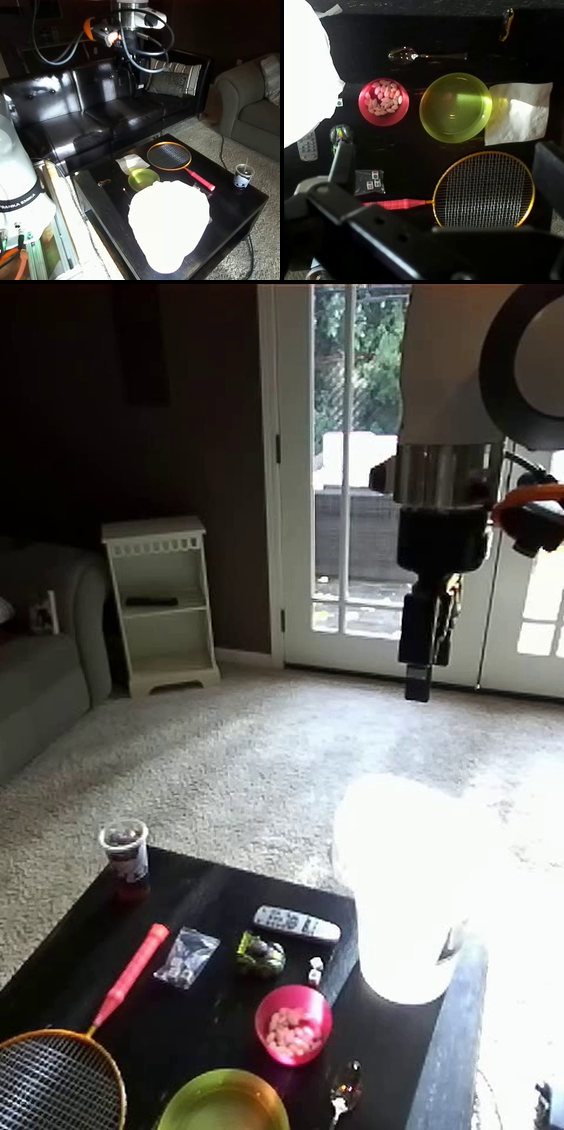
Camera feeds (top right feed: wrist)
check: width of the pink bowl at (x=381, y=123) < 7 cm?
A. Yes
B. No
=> B
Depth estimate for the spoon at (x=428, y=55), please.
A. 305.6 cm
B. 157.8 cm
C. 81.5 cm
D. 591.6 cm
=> C
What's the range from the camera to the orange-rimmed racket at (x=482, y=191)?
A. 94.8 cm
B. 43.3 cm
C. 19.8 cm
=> A
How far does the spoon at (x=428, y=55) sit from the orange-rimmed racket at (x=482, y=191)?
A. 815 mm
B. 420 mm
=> B
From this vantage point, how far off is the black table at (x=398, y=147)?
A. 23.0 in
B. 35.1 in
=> B
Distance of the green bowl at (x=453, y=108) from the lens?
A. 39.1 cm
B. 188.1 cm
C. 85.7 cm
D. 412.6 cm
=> C
